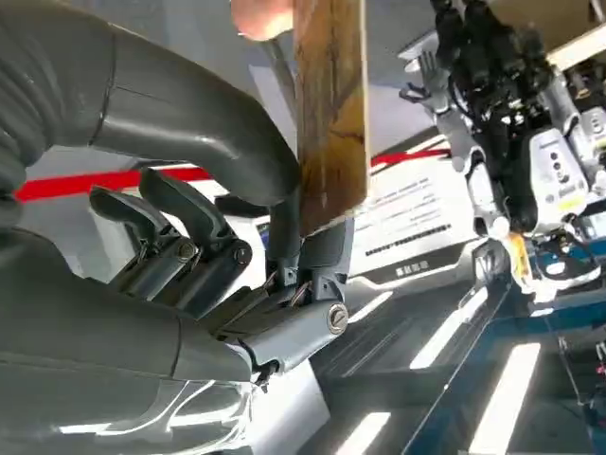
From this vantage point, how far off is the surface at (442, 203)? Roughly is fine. 724 centimetres
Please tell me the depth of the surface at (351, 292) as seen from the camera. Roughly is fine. 856 centimetres
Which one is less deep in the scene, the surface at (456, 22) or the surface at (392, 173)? the surface at (456, 22)
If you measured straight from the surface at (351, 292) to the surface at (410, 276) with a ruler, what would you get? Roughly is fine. 133 centimetres
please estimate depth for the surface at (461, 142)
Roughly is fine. 165 centimetres
